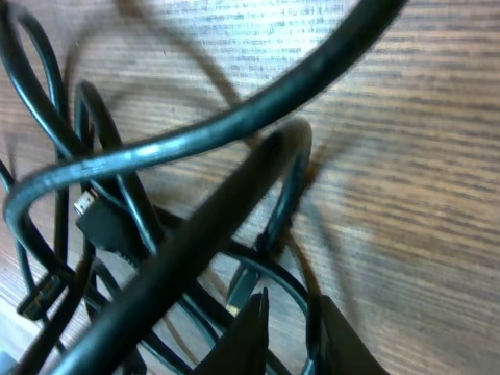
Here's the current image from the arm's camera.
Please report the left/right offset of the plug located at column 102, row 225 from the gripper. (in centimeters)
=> 8.0 to the left
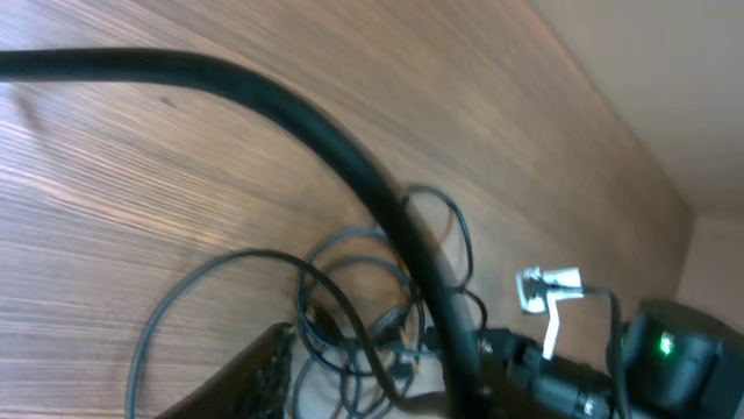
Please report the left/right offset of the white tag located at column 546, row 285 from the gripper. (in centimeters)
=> 15.2 to the right
